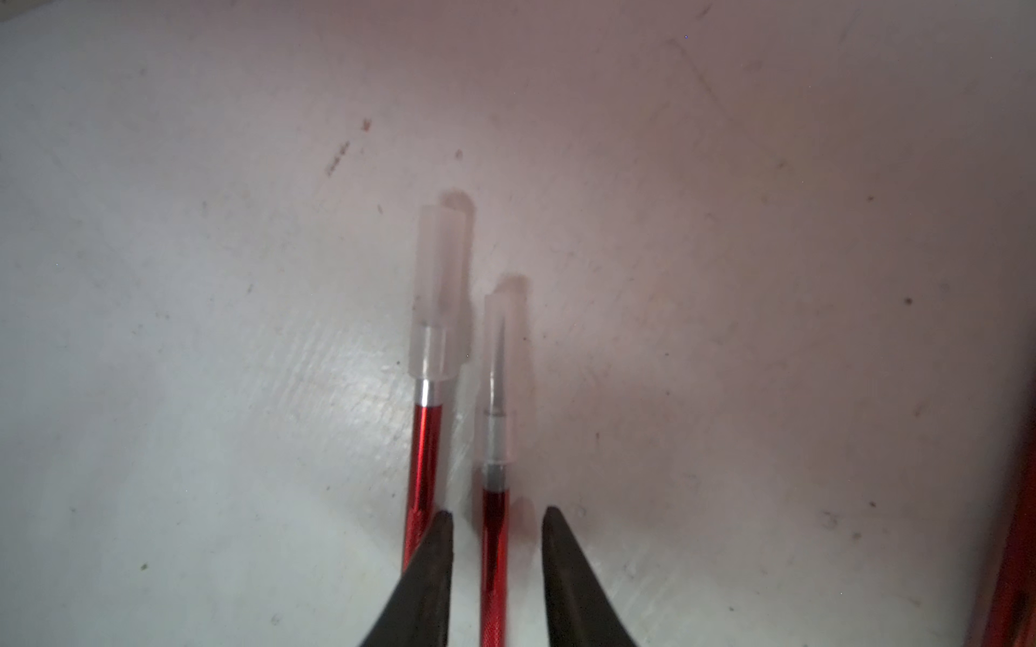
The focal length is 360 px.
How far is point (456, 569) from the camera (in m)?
0.072
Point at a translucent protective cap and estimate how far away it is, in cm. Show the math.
Location: (444, 223)
Opposite edges: (414, 292), (462, 295)
Apparent size = √((462 - 414)² + (295 - 292)²) = 48 px
Real size ≈ 1.3 cm
Depth = focal length × real size / apparent size = 360 × 1.3 / 48 = 9.8 cm
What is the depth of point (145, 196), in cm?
10.1
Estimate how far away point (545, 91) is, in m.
0.093
